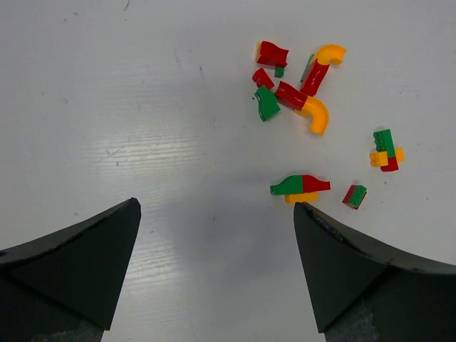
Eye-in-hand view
Move the curved yellow brick at [314, 107], not the camera: which way, horizontally, gets it centred in the image? left
Relative to the green lego at [268, 102], is the gripper on the right or the left in this photo? left
